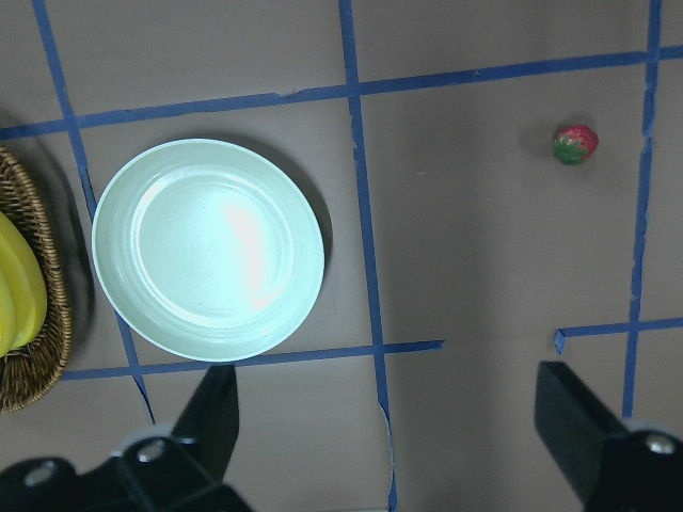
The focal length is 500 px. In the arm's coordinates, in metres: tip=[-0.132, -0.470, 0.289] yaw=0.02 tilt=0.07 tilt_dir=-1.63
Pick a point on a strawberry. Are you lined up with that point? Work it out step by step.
Strawberry: pixel (574, 144)
Where the gripper would land: (371, 209)
Error right in the picture ≈ 0.158 m
Error up in the picture ≈ 0.055 m
Picture right, in the arm's axes = (cos(yaw), sin(yaw)) = (cos(0.02), sin(0.02)) = (1.000, 0.020)
Picture up, in the arm's axes = (-sin(yaw), cos(yaw)) = (-0.020, 1.000)
Move = error right * picture right + error up * picture up = 0.158 * (1.000, 0.020) + 0.055 * (-0.020, 1.000) = (0.157, 0.058) m
Target = tip + move = (-0.132, -0.470) + (0.157, 0.058) = (0.025, -0.412) m
Length of the move = sqrt(0.157^2 + 0.058^2) = 0.167 m
Lined up (within 0.02 m)? 0.167 >= 0.02, so no
